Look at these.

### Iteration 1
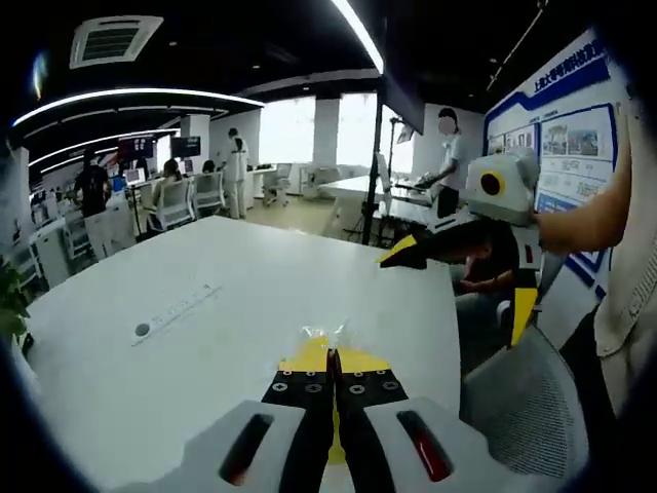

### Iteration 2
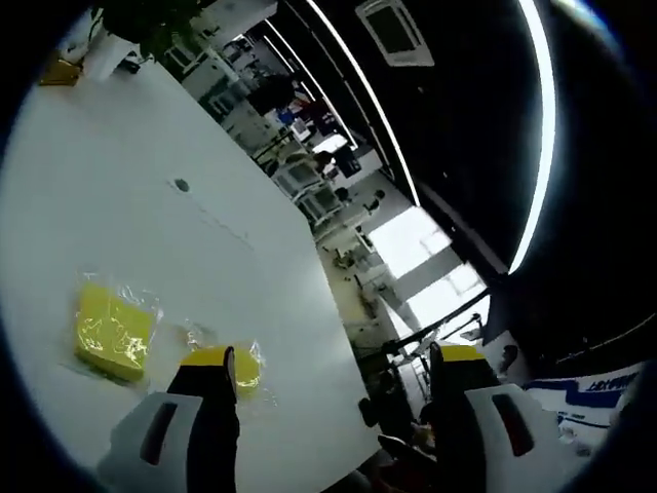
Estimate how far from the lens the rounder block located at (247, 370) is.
Roughly 252 mm.
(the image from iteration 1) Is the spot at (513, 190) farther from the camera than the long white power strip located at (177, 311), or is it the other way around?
The long white power strip located at (177, 311).
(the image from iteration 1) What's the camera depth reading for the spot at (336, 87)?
Roughly 3875 mm.
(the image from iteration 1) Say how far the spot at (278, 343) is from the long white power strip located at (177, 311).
Roughly 260 mm.
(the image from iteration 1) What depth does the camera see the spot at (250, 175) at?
Roughly 4031 mm.
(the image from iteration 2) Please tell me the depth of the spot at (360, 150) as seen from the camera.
Roughly 6713 mm.
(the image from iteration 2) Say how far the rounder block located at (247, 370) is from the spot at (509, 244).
Roughly 4026 mm.
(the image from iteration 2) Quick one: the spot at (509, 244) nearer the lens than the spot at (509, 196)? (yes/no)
No.
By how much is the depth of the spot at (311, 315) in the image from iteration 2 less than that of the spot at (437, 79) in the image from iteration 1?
2000 mm.
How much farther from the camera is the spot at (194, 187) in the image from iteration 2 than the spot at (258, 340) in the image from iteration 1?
69 mm.
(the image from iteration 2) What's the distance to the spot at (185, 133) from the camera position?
Roughly 483 mm.
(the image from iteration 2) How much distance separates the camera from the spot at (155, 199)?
Roughly 293 mm.
